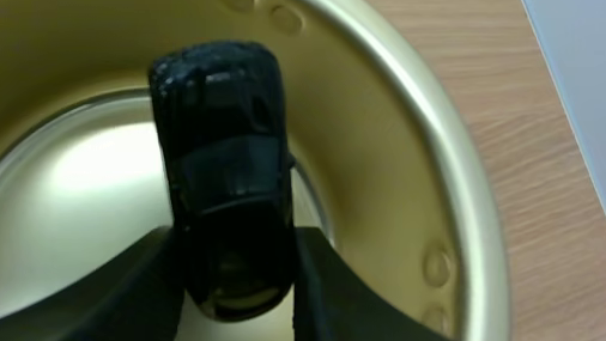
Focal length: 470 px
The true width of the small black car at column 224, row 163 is 26 mm.
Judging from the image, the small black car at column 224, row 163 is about 66 mm long.
